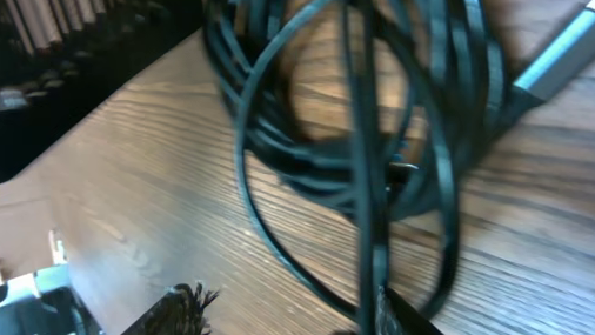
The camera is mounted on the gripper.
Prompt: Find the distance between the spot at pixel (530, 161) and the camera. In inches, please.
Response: About 4in from the camera.

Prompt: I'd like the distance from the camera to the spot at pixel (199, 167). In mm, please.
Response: Somewhere near 247mm.

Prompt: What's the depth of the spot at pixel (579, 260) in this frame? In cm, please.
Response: It's about 10cm away.

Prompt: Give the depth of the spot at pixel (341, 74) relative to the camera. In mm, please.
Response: It's about 143mm away.

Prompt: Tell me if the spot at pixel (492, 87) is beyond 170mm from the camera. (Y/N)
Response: N

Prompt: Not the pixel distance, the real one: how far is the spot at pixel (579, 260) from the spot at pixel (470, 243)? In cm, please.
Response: approx 3cm

